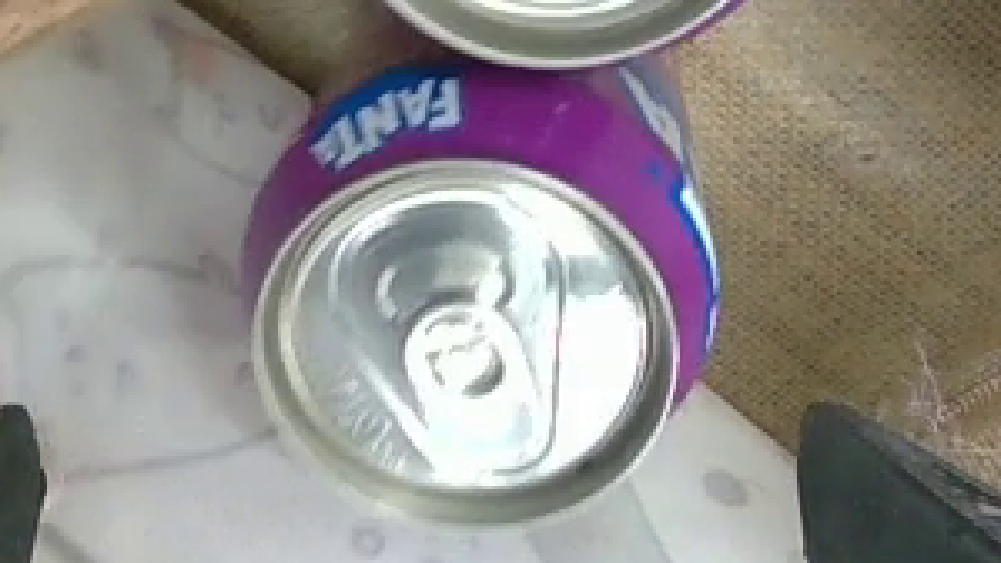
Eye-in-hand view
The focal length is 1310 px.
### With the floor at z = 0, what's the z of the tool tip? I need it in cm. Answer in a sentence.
The fingertips are 13.1 cm off the floor.

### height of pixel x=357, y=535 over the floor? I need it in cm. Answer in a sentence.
Pixel x=357, y=535 is 10.5 cm above the floor.

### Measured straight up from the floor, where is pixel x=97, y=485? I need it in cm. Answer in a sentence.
Measured up from the floor, pixel x=97, y=485 is at 12.0 cm.

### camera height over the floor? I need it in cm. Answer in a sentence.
The lens's height over the floor is 25.5 cm.

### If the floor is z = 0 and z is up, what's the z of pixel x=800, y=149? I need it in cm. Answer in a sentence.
Measured up from the floor, pixel x=800, y=149 is at 0.0 cm.

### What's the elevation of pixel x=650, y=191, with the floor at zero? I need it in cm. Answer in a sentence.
Relative to the floor, the height of pixel x=650, y=191 is 10.6 cm.

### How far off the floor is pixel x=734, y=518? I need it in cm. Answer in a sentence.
Pixel x=734, y=518 is 5.8 cm above the floor.

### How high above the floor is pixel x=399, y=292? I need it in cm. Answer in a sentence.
Pixel x=399, y=292 is 11.2 cm above the floor.

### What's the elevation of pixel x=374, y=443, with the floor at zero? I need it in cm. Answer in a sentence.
Pixel x=374, y=443 is 11.0 cm above the floor.

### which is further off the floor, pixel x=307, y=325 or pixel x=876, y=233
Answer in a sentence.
Of pixel x=307, y=325 and pixel x=876, y=233, pixel x=307, y=325 is higher.

